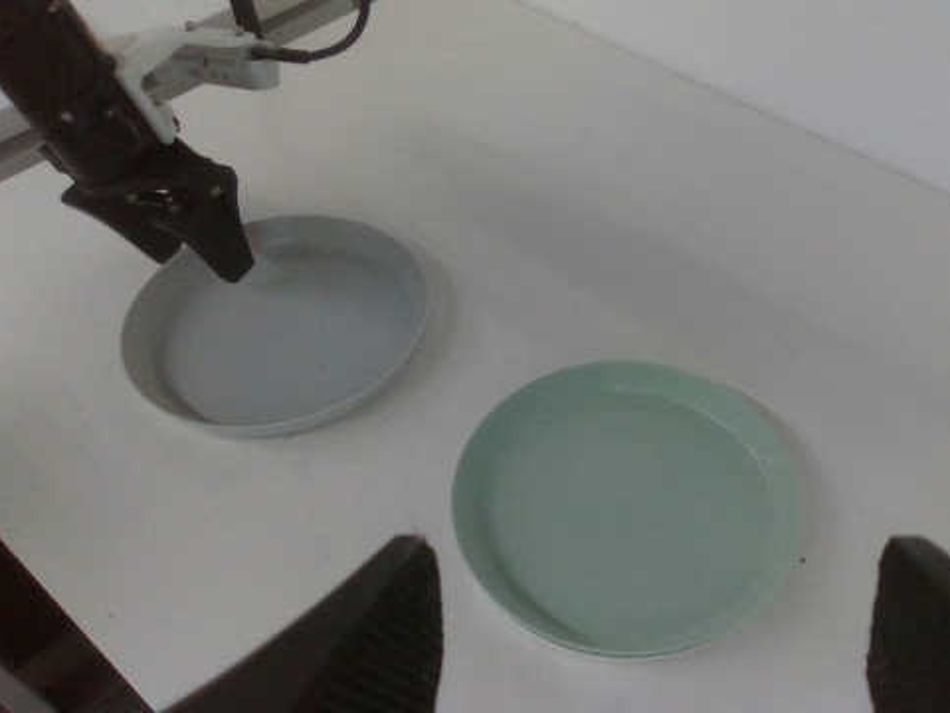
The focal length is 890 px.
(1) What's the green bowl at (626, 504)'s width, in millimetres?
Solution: 187 mm
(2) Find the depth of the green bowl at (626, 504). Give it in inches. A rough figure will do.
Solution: 19 in
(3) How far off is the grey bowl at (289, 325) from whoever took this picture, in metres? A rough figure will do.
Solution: 0.58 m
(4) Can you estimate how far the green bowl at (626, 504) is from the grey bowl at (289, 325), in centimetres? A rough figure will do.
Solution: 25 cm
